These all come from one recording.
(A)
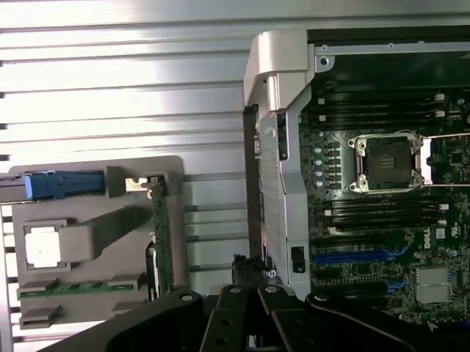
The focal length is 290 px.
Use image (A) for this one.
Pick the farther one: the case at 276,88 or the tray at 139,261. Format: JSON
{"estimate": "tray"}
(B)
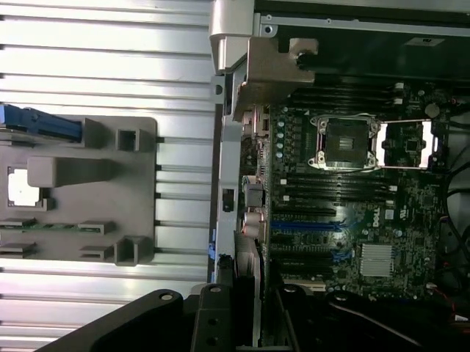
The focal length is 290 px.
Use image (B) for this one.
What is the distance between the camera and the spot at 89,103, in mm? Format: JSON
{"estimate_mm": 409}
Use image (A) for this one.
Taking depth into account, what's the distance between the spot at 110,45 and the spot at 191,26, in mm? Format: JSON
{"estimate_mm": 108}
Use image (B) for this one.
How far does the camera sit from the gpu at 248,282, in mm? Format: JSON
{"estimate_mm": 124}
